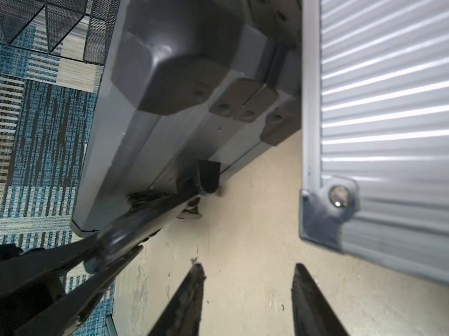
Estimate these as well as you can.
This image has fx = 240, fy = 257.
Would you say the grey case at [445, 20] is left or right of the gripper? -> right
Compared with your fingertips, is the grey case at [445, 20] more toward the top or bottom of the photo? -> top
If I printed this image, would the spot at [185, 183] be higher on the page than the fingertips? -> yes
